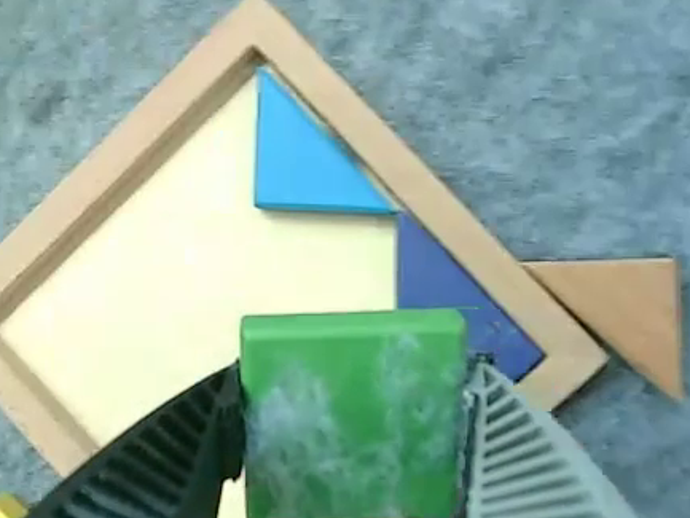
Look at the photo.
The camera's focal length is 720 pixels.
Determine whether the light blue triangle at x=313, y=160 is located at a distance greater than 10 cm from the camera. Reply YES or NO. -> YES
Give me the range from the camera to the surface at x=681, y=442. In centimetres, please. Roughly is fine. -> About 17 cm
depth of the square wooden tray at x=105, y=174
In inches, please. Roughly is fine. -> About 7 in
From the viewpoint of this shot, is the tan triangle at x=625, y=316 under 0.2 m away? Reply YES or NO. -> YES
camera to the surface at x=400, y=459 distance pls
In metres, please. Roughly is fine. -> About 0.12 m
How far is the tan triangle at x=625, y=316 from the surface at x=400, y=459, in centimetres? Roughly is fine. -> About 7 cm
